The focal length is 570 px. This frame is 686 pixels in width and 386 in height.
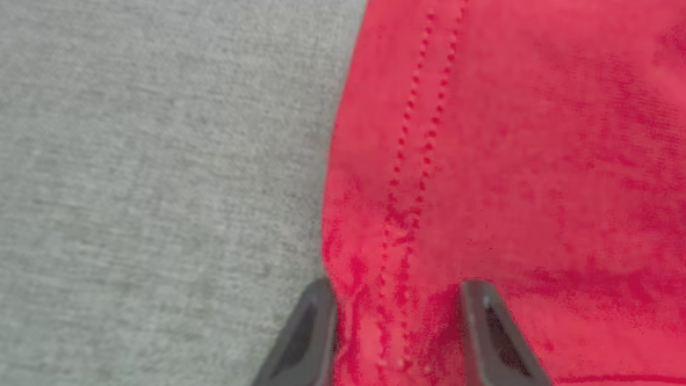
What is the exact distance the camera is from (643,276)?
4.26 inches

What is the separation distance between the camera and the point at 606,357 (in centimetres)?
10.2

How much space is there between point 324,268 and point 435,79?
0.044 m

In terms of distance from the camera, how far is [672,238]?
0.356ft

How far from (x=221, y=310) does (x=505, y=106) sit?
67 mm

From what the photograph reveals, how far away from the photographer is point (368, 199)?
116 mm

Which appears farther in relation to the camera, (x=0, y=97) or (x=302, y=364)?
(x=0, y=97)

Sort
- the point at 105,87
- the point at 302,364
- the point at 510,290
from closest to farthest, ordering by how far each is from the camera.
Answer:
the point at 302,364 → the point at 510,290 → the point at 105,87

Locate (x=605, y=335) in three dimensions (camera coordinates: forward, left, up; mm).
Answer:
(105, -52, -28)

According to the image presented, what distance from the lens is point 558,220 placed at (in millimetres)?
110

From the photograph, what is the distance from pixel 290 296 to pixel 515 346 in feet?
0.135

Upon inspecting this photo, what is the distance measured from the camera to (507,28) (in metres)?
0.116

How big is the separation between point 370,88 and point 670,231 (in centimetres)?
6.8

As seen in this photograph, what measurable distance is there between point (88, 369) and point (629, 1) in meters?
0.125

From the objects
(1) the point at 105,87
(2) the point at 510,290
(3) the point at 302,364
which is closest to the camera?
(3) the point at 302,364

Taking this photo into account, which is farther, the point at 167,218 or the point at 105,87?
the point at 105,87

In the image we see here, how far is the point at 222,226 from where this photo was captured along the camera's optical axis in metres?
0.111

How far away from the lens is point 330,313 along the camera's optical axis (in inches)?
3.74

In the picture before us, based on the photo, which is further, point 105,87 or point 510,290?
point 105,87

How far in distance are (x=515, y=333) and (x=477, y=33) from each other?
6.3 cm

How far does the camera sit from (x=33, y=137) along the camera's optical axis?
0.122 metres

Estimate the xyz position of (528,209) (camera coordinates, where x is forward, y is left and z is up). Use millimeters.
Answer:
(110, -37, -3)

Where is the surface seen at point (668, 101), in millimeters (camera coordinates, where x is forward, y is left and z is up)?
(110, -66, 19)
